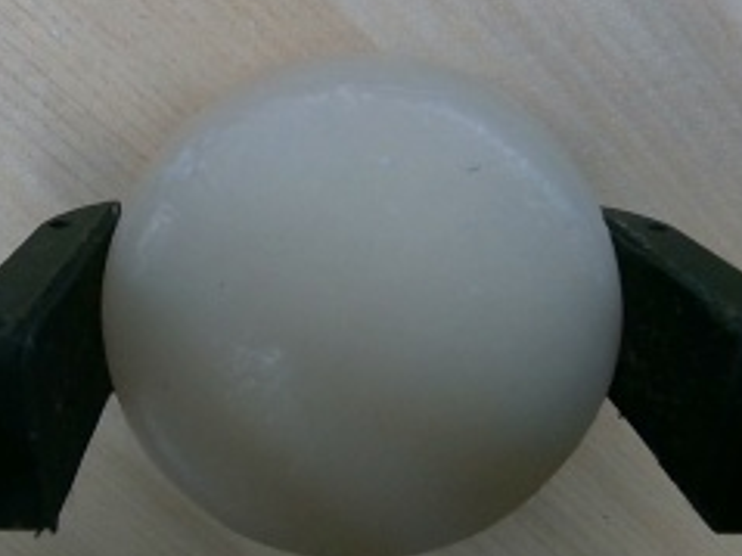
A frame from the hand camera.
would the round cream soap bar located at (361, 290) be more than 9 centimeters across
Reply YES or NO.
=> NO.
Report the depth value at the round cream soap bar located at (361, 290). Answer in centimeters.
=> Roughly 7.5 centimeters.
